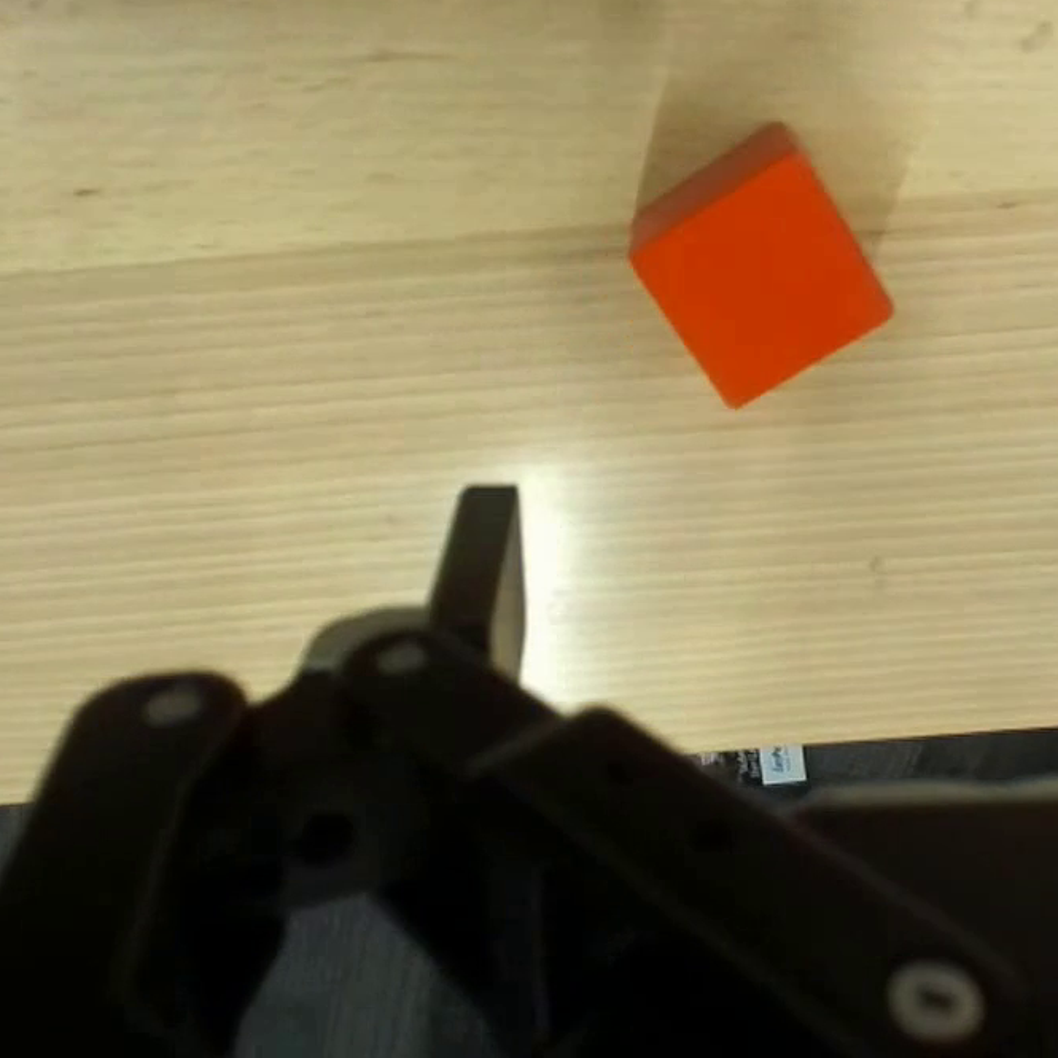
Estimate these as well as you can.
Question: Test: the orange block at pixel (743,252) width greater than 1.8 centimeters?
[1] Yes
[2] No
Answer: 1

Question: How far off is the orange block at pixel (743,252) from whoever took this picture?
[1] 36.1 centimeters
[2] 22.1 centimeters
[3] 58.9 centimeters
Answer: 2

